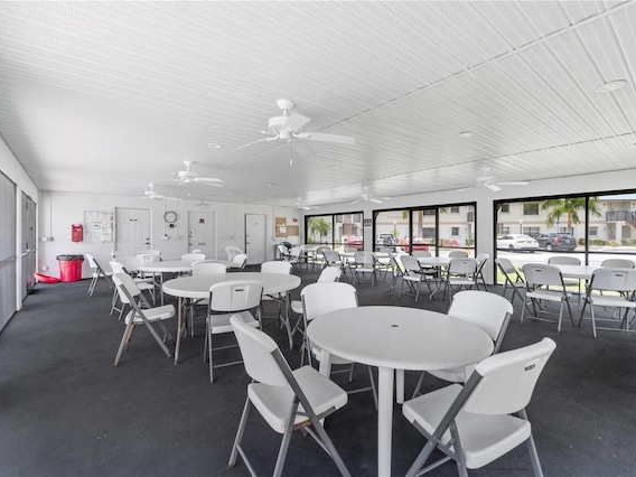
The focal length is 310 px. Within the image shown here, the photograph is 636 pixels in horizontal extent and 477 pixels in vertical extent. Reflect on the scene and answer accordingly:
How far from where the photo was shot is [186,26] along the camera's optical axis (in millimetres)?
1966

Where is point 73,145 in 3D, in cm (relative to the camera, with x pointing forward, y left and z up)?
(453, 342, 131)

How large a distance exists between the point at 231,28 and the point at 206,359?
2909 mm

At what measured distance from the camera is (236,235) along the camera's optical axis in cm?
1227

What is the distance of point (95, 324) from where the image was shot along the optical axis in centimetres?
461

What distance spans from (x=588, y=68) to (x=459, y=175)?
422 centimetres

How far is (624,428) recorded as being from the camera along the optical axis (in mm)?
2007

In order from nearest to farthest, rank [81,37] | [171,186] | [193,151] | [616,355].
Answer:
[81,37]
[616,355]
[193,151]
[171,186]

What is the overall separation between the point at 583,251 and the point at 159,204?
12.0 metres

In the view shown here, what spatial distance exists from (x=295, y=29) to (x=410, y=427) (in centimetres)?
272

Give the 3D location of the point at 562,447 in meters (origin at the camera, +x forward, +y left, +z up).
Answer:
(1.84, -1.53, -1.30)

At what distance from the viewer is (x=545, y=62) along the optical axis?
7.41 feet

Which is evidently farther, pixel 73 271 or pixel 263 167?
pixel 73 271

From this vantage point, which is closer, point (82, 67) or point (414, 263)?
point (82, 67)

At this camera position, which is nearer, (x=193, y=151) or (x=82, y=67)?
(x=82, y=67)

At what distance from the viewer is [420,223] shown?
9843 mm

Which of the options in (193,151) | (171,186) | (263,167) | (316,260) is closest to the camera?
(193,151)

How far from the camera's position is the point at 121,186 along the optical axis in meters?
8.14

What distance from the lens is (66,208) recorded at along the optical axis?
919cm

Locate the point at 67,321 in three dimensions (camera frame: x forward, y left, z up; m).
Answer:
(4.76, 3.68, -1.23)

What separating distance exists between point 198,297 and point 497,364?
2597 mm

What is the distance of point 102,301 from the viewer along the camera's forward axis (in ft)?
20.2

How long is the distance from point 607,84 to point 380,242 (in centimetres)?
866
